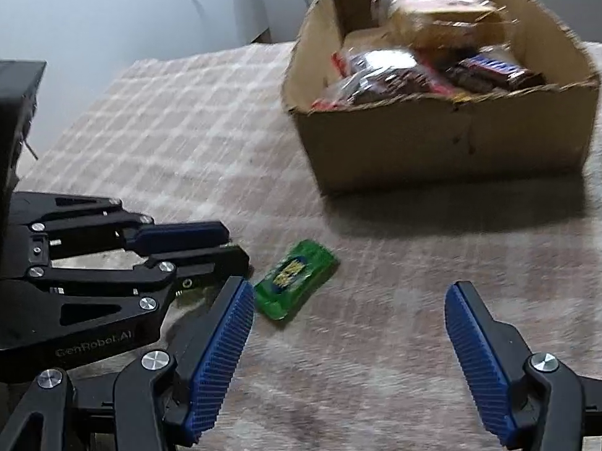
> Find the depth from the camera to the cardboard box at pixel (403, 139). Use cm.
Estimated at 17.4 cm.
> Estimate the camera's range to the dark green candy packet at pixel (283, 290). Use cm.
I'd estimate 17.1 cm.
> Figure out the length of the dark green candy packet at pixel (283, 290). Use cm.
It's 4.4 cm long.
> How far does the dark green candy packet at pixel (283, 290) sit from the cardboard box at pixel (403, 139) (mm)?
Best guess: 90 mm.
